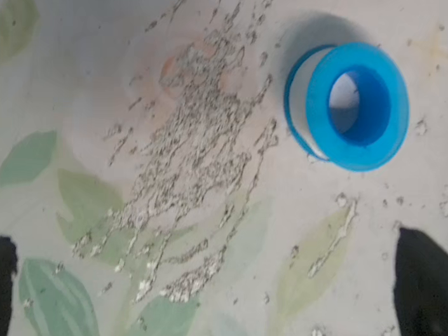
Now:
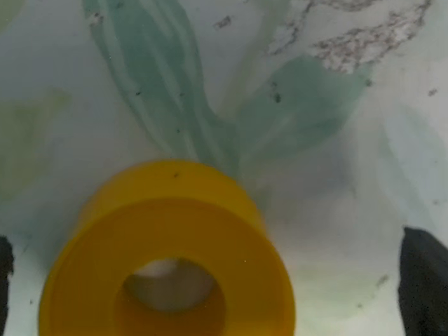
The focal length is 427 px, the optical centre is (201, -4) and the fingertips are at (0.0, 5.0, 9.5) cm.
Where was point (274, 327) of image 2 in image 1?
out of view
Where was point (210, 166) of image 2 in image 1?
out of view
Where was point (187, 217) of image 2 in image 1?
out of view
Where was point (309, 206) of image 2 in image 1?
out of view
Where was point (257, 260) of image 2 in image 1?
out of view
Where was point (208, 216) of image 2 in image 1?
out of view
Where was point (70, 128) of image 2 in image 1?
out of view
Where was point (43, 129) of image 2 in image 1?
out of view
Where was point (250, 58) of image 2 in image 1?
[126, 306]
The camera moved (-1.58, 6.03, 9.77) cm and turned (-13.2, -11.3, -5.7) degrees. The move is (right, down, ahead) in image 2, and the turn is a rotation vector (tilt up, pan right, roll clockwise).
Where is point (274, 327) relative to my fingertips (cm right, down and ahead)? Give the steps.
Same point in image 1: out of view, so can't triangulate
Depth by eye ≈ 9.4 cm
Right of the camera ≈ 1.6 cm
Down from the camera ≈ 6.8 cm
Offset = (right, down, depth) − fingertips = (1.6, 6.8, 9.4) − (0.0, 5.0, 9.5) = (1.6, 1.8, -0.1) cm
Between the fingers? maybe
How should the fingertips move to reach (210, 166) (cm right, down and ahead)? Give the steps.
Same point in image 1: out of view, so can't triangulate
Depth by eye ≈ 10.7 cm
Right of the camera ≈ 0.2 cm
Down from the camera ≈ 4.0 cm
Offset = (right, down, depth) − fingertips = (0.2, 4.0, 10.7) − (0.0, 5.0, 9.5) = (0.2, -1.0, 1.2) cm
Between the fingers? no
